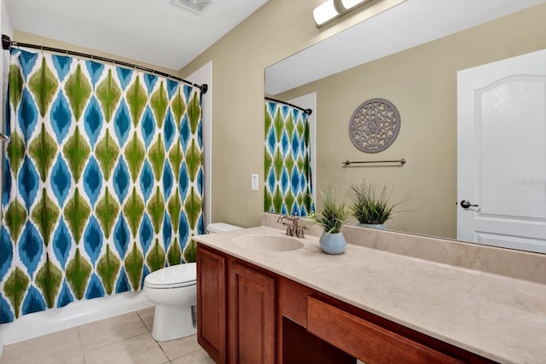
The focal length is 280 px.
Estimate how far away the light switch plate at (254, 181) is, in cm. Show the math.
Opposite edges: (254, 173), (254, 190)
Actual span ≈ 13.3 cm
Span in pixels = 190 - 173 = 17 px
Depth = focal length × actual span / span in pixels = 280 × 13.3 / 17 = 219.1 cm
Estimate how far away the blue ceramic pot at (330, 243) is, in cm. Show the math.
Opposite edges: (318, 243), (346, 243)
Actual span ≈ 12.8 cm
Span in pixels = 346 - 318 = 28 px
Depth = focal length × actual span / span in pixels = 280 × 12.8 / 28 = 128.0 cm
